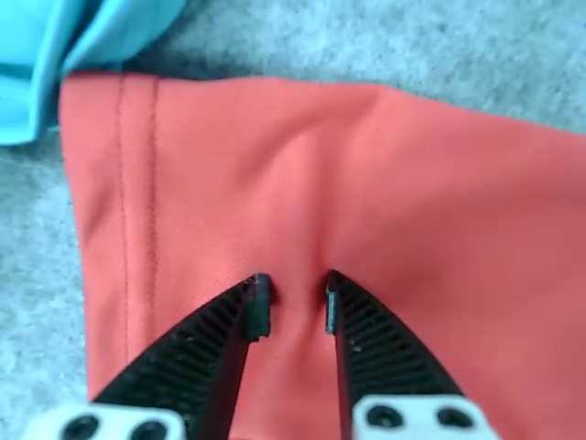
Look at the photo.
1. What's the distance from my viewpoint to the cloth @ (x=412, y=202)?
a. 11.4 cm
b. 21.1 cm
a
2. What's the distance from my viewpoint to the point at (x=281, y=329)?
a. 39.9 cm
b. 12.6 cm
c. 22.5 cm
b
3. What's the distance from my viewpoint to the point at (x=479, y=276)?
a. 12.2 cm
b. 7.4 cm
a
4. What's the distance from my viewpoint to the point at (x=121, y=399)?
a. 8.0 cm
b. 36.5 cm
c. 17.0 cm
a
